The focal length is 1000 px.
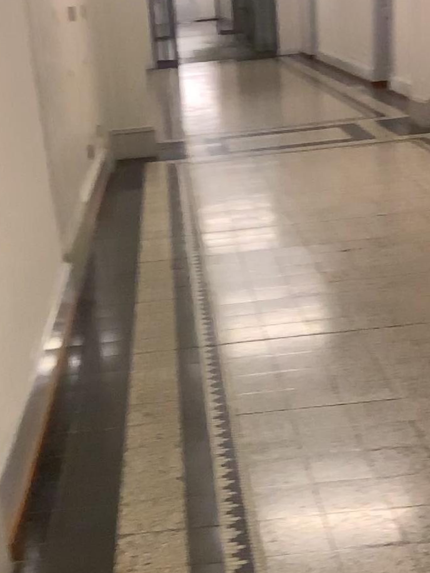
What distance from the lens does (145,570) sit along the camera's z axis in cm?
264

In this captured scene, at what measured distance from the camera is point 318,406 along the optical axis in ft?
11.8

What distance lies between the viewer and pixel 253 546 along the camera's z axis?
2.71 m

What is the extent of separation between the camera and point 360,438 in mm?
3316

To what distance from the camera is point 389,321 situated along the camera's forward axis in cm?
439

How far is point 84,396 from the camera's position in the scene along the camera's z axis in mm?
3902

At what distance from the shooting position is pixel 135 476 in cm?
319

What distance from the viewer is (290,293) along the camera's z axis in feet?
16.1
